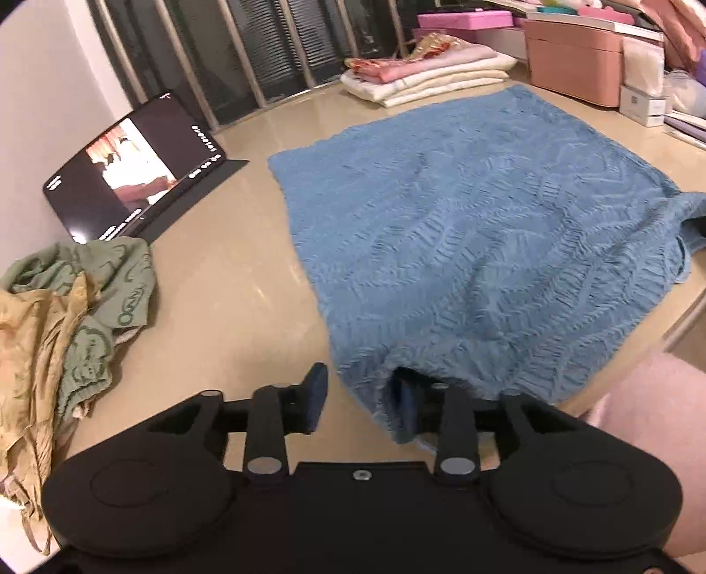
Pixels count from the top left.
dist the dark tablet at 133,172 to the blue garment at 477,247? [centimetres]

49.5

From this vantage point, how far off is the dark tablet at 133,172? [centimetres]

39.5

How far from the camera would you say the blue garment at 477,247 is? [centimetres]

21.3

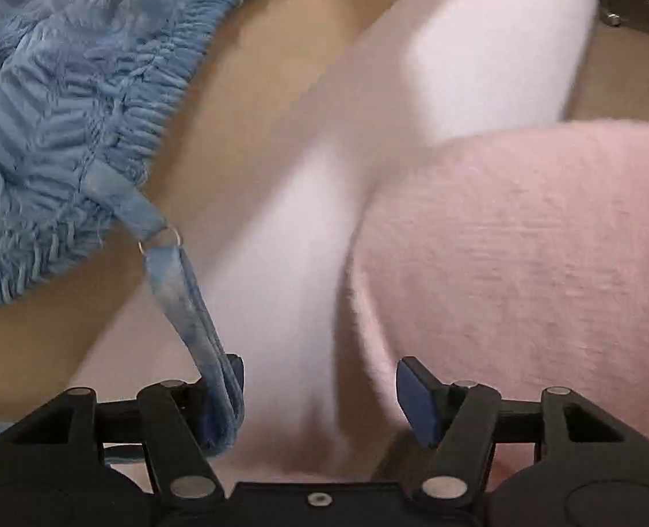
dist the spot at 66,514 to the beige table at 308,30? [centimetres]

15.5

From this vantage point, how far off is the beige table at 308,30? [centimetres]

13.9

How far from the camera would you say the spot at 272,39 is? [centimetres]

12.9

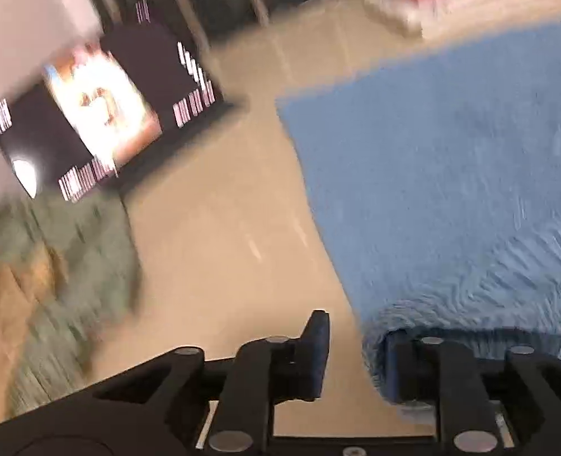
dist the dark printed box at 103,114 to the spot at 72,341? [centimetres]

32.3

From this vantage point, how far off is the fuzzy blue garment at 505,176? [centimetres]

23.4

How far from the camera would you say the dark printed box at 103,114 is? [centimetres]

48.7

